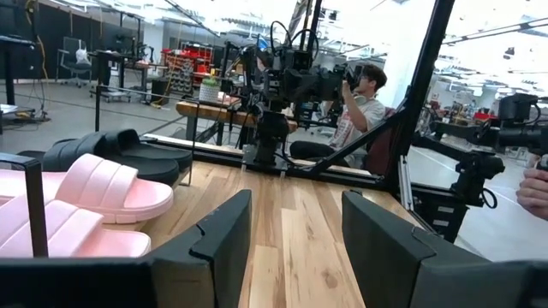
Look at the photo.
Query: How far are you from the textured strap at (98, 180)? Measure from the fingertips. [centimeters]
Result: 32.8
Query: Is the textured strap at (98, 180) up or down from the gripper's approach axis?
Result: down
